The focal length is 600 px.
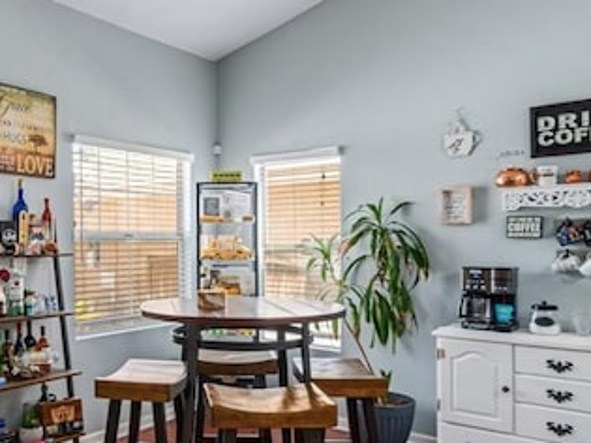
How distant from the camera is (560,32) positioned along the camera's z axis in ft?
12.4

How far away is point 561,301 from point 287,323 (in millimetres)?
2037

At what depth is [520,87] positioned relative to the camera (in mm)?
3861

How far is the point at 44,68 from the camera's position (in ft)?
11.4

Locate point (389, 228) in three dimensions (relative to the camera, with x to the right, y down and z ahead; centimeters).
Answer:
(59, 6, 418)

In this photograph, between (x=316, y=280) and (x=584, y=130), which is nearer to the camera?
(x=584, y=130)

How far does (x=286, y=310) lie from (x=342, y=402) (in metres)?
2.13

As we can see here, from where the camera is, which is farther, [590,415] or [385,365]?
[385,365]

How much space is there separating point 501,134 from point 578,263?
0.86m

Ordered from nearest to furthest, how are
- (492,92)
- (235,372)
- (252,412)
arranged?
1. (252,412)
2. (235,372)
3. (492,92)

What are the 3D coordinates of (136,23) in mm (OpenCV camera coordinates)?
(-1093, -1336, 4066)

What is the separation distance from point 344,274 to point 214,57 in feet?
6.89

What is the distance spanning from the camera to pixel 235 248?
9.46ft

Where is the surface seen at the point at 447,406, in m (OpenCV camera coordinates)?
(0.81, 1.03, 3.45)

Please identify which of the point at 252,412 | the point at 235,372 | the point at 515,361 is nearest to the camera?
the point at 252,412

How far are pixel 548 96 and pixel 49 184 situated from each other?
9.53 feet

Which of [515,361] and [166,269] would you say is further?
[166,269]

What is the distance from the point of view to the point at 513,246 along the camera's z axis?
12.5 feet

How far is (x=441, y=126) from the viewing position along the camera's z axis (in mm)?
4074

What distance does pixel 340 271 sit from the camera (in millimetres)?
4326

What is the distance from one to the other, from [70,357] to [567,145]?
3.07m

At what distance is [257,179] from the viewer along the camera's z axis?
189 inches

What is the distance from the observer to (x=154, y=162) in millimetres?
4384
